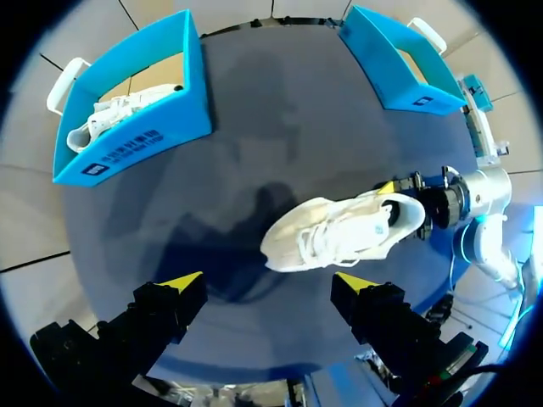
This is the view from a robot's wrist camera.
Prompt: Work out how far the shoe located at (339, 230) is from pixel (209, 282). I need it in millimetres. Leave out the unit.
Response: 255

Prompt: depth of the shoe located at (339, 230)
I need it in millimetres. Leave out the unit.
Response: 232

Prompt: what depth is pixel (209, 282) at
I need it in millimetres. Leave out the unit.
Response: 314

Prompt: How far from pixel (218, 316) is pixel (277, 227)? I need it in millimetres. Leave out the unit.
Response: 234

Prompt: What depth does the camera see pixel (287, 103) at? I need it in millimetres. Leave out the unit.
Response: 318

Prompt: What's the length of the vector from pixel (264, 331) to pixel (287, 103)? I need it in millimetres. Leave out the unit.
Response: 479

